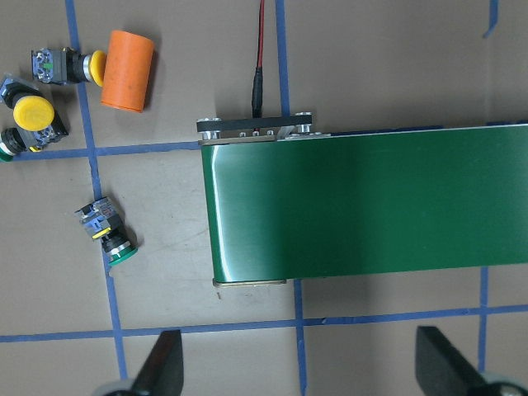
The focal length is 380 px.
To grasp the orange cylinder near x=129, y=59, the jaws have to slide left.
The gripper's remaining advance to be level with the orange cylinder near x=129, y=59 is 27 centimeters.
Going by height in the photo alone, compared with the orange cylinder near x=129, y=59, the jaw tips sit lower.
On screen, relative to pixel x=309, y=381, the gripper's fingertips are higher.
